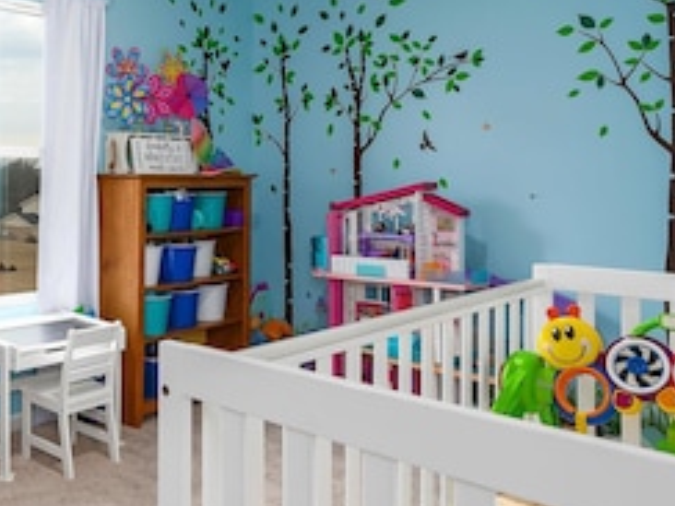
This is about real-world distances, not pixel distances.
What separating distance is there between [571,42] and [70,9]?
7.43 ft

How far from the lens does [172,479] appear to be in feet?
3.63

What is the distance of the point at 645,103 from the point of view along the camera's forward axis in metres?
3.45

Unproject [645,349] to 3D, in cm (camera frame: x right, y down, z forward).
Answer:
(51, 16, 153)

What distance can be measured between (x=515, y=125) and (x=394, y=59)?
709 millimetres

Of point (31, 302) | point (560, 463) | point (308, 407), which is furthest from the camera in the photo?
point (31, 302)

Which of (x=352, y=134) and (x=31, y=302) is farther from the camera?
(x=352, y=134)

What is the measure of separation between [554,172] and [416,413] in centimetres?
290

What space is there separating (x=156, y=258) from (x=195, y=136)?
758 millimetres

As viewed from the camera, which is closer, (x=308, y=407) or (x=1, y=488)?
(x=308, y=407)

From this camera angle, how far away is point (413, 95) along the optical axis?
3923 millimetres

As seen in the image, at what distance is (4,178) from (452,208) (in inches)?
83.5

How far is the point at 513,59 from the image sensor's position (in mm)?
3661

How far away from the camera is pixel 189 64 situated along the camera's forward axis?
396 cm

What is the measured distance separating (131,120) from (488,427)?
310cm

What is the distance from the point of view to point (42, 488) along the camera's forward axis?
261cm

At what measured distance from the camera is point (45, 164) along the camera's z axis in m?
3.12

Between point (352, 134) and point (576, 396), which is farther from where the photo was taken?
point (352, 134)

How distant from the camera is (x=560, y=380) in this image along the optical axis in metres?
1.59

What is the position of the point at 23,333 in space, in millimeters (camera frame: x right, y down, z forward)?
(-1360, 359, 2917)

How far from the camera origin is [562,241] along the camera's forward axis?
368 cm

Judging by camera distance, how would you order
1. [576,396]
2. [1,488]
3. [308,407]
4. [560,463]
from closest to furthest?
[560,463] < [308,407] < [576,396] < [1,488]

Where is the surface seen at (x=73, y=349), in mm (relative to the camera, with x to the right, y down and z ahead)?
(-1042, 387, 2703)
